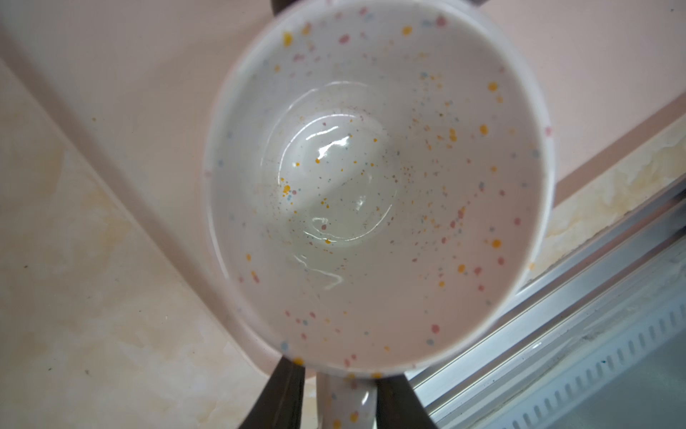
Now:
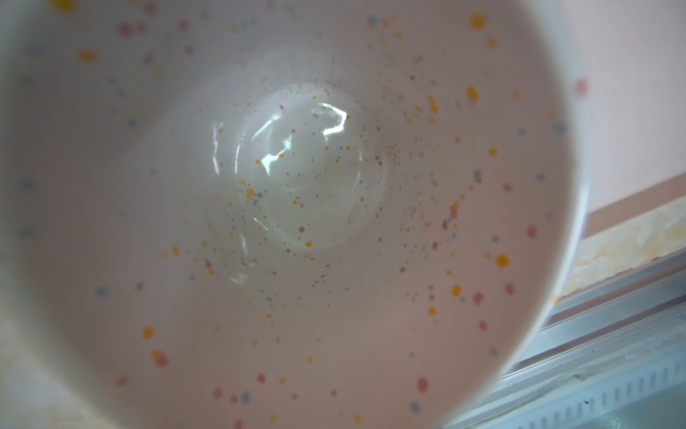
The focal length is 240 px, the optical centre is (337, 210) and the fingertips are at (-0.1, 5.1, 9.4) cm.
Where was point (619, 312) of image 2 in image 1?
[609, 268]
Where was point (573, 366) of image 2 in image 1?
[580, 329]
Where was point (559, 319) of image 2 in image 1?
[555, 286]
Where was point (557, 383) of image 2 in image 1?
[569, 348]
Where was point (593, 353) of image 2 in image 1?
[596, 312]
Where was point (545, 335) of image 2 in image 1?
[546, 304]
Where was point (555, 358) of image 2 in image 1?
[561, 324]
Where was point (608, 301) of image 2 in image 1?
[596, 261]
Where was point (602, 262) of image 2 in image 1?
[578, 226]
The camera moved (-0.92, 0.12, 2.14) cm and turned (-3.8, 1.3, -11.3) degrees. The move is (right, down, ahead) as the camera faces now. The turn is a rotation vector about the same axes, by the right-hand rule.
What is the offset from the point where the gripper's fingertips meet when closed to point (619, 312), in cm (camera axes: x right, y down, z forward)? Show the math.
Same point in image 1: (609, 268)
Lens distortion: small
Without the rotation = (609, 268) rotated by (3.8, -1.3, 11.3) degrees = (577, 299)
Shift in x = 577 - 619 = -42 px
Pixels from centre = 577 - 337 = 240 px
Depth = (focal length · move right - pixels from centre · move ahead) / shift = (240 · (-0.92) - 240 · 2.14) / (-42) = (-220.8 - 513.6) / (-42) = -734.4 / (-42) = 17.5 cm
Right of the camera ≈ 20.5 cm
Down from the camera ≈ 7.0 cm
From the fingertips = (right, down, depth) - fingertips = (20.5, 7.0, 17.5) - (-0.1, 5.1, 9.4) = (20.6, 1.9, 8.1) cm
Between the fingers? no
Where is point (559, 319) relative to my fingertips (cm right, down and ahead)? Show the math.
Same point in image 1: (555, 286)
Lens distortion: small
Without the rotation = (555, 286) rotated by (3.8, -1.3, 11.3) degrees = (524, 306)
Shift in x = 524 - 559 = -35 px
Pixels from centre = 524 - 337 = 187 px
Depth = (focal length · move right - pixels from centre · move ahead) / shift = (240 · (-0.92) - 187 · 2.14) / (-35) = (-220.8 - 400.18) / (-35) = -620.98 / (-35) = 17.7 cm
Right of the camera ≈ 16.4 cm
Down from the camera ≈ 7.5 cm
From the fingertips = (right, down, depth) - fingertips = (16.4, 7.5, 17.7) - (-0.1, 5.1, 9.4) = (16.5, 2.4, 8.3) cm
Between the fingers? no
